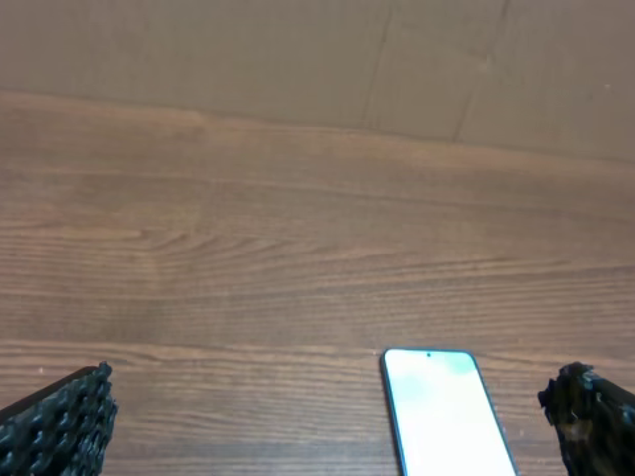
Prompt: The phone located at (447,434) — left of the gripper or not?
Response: No

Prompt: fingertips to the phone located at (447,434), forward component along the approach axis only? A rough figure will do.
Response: About 0.13 metres, forward only.

